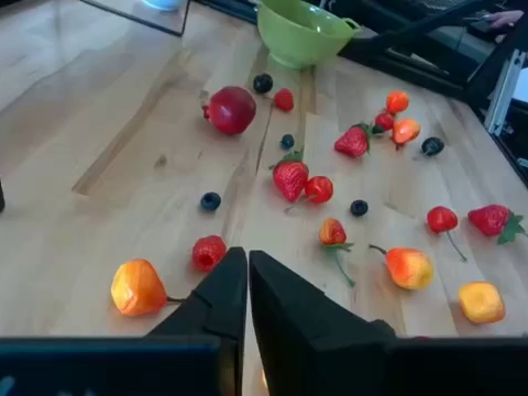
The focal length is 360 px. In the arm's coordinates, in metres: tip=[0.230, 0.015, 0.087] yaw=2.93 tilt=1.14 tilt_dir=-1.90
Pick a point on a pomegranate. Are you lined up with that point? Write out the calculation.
Pomegranate: pixel (230, 109)
Spot straight below the gripper: (177, 390)
Error right in the picture ≈ 0.030 m
Error up in the picture ≈ 0.255 m
Picture right, in the arm's axes = (cos(yaw), sin(yaw)) = (cos(2.93), sin(2.93)) = (-0.978, 0.210)
Picture up, in the arm's axes = (-sin(yaw), cos(yaw)) = (-0.210, -0.978)
Move = error right × picture right + error up × picture up = 0.030 × (-0.978, 0.210) + 0.255 × (-0.210, -0.978) = (-0.083, -0.243) m
Goal = tip + move = (0.230, 0.015) + (-0.083, -0.243) = (0.147, -0.228) m
Distance to move = √((-0.083)² + (-0.243)²) = 0.257 m
Lined up (within 0.02 m)? 0.257 ≥ 0.02, so no
